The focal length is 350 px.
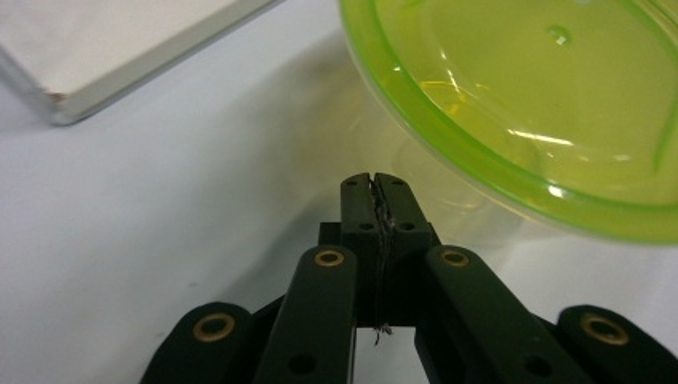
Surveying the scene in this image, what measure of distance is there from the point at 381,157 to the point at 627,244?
97 millimetres

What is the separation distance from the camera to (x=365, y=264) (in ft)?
0.258

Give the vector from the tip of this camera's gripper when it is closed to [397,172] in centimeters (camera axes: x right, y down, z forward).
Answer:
(1.1, -1.4, 0.7)

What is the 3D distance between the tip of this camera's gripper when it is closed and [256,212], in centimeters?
3.8

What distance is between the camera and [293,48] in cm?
15.0

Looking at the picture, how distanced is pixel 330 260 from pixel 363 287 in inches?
0.47

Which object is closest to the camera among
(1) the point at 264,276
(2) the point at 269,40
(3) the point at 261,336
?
(3) the point at 261,336

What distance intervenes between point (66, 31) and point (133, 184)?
62 mm

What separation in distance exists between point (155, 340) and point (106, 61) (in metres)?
0.095

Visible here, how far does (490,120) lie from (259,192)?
98 mm

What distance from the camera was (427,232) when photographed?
77 mm

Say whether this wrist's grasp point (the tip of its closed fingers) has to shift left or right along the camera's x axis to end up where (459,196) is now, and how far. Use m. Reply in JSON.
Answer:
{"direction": "right", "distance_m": 0.032}

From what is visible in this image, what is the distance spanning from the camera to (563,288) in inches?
4.73

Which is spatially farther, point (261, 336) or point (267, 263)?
point (267, 263)

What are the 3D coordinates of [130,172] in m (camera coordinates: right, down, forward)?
(-0.072, -0.007, 0.119)

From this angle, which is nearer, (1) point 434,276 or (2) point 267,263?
(1) point 434,276

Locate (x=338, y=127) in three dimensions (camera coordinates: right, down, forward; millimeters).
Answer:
(0, -26, 136)

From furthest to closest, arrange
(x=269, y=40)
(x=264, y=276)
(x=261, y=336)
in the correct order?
(x=269, y=40) → (x=264, y=276) → (x=261, y=336)

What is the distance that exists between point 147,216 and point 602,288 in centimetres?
15.8

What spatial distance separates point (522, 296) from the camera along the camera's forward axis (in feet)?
0.384

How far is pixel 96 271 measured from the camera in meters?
0.105

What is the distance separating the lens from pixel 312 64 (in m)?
0.148

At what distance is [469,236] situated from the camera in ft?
0.369

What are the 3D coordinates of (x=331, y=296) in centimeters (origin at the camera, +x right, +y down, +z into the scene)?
(-0.1, 1.8, 6.1)

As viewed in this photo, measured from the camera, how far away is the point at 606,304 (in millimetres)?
119

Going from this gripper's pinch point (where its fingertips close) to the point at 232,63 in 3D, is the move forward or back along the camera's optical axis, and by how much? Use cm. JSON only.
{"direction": "forward", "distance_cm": 2.9}
